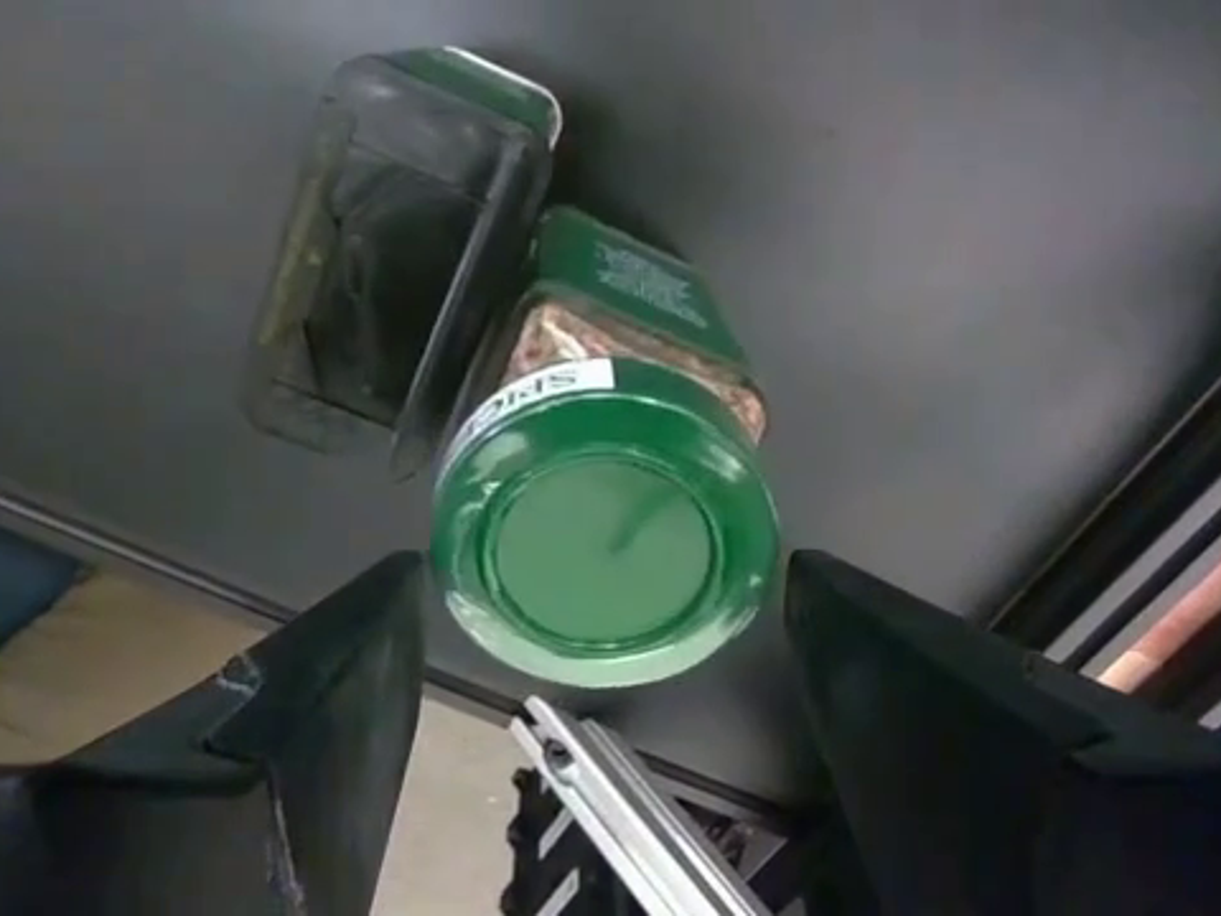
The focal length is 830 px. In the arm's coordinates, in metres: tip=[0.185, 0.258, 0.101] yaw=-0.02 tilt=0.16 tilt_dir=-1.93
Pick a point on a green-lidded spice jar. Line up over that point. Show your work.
Green-lidded spice jar: at (606, 520)
Where the gripper would land: (628, 592)
Gap right in the image: about -0.003 m
Gap up in the image: about 0.014 m
Image right, in the arm's axes = (cos(yaw), sin(yaw)) = (cos(-0.02), sin(-0.02)) = (1.000, -0.020)
Image up, in the arm's axes = (-sin(yaw), cos(yaw)) = (0.020, 1.000)
Move = gap right * image right + gap up * image up = -0.003 * (1.000, -0.020) + 0.014 * (0.020, 1.000) = (-0.003, 0.014) m
Goal = tip + move = (0.185, 0.258) + (-0.003, 0.014) = (0.182, 0.272) m
Length of the move = sqrt((-0.003)^2 + 0.014^2) = 0.014 m
Lined up before the move (within 0.02 m)? 0.014 < 0.02, so yes
